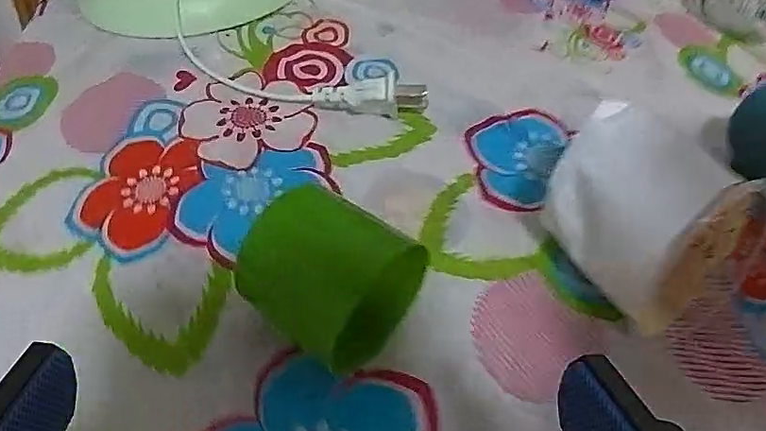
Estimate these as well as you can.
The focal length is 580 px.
1. Packing a shelf left to right in the order shown in the photo, does the green cup at (330, 278) go in before or after the white cup at (649, 219)?
before
2. Explaining to a person looking back at the camera: is the white cup at (649, 219) on their left or right relative to the green cup at (330, 278)?
left
